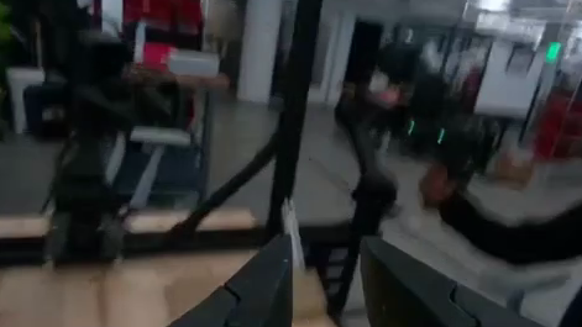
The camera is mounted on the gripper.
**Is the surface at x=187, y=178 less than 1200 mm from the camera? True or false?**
False

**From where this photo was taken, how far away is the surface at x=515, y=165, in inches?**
183.7 in

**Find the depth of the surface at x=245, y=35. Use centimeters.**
495.7 cm

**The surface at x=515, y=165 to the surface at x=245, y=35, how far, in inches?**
140.7 in

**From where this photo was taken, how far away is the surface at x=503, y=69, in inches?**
186.5 in

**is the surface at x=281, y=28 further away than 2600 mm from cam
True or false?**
True

